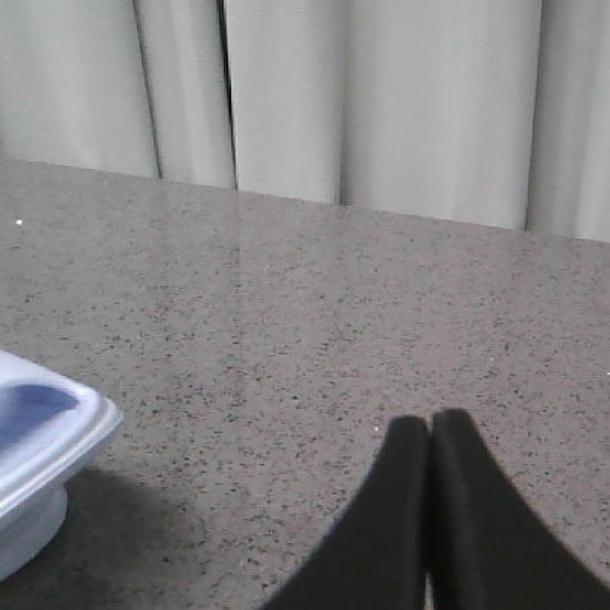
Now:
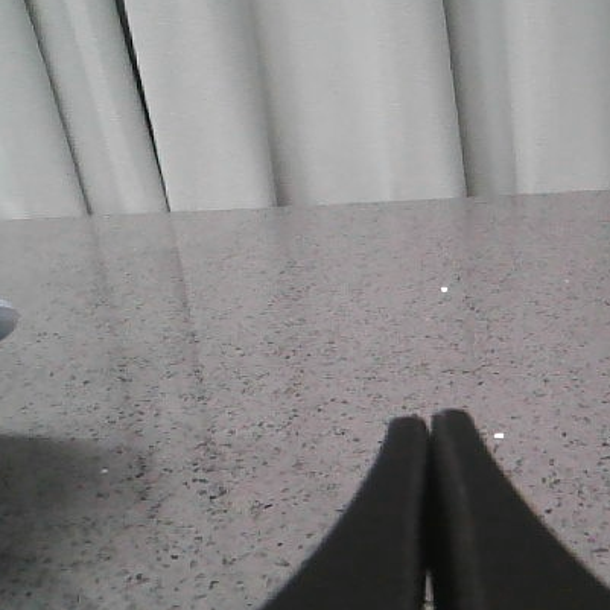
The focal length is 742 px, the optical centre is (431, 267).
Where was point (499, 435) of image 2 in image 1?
hidden
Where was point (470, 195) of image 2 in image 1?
[528, 229]
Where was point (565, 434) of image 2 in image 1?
hidden
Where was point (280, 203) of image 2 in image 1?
[343, 201]
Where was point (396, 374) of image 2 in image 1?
hidden
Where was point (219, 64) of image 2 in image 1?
[308, 60]
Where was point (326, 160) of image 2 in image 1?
[394, 166]
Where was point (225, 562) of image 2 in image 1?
out of view
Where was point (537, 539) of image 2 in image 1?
on the gripper
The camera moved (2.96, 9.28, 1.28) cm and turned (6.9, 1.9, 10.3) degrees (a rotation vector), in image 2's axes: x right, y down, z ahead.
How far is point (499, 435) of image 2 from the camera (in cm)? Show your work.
Match in image 1: hidden, so can't triangulate
Depth by eye ≈ 29.9 cm
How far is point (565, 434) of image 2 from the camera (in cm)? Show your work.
Match in image 1: hidden, so can't triangulate
Depth by eye ≈ 29.7 cm
